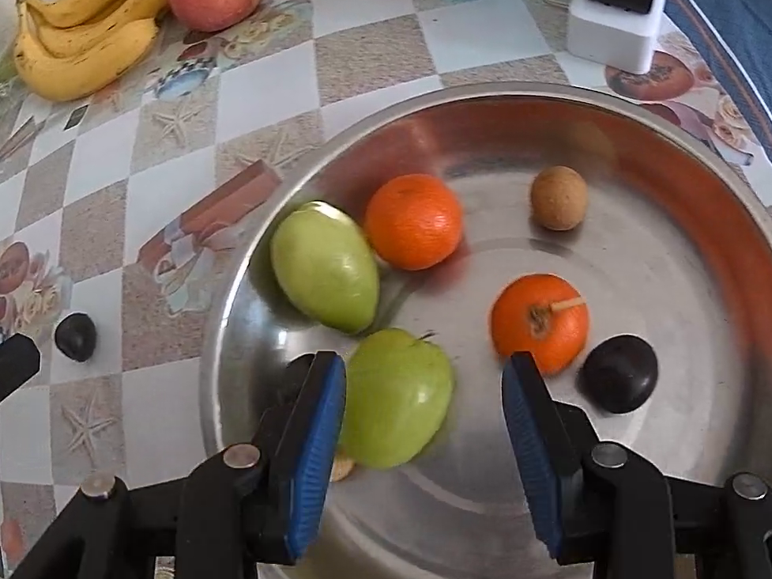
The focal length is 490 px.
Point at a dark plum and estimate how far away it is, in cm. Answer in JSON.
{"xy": [620, 372], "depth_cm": 15.5}
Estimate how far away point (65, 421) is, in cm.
20.8
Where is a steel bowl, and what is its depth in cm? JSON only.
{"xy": [674, 203], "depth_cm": 18.7}
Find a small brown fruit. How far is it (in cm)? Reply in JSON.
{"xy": [556, 197], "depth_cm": 19.0}
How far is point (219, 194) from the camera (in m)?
0.248
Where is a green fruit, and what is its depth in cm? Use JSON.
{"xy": [398, 396], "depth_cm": 15.4}
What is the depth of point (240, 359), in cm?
18.2
